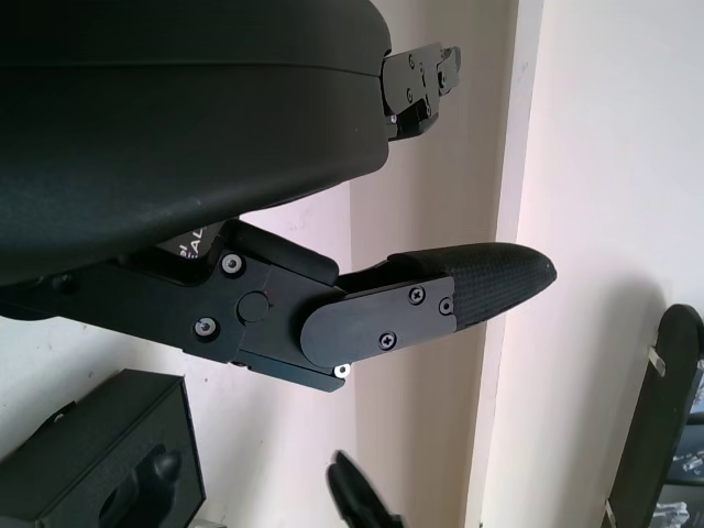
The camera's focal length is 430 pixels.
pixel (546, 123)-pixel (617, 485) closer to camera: pixel (546, 123)
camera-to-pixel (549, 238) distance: 25 cm
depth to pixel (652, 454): 28 cm
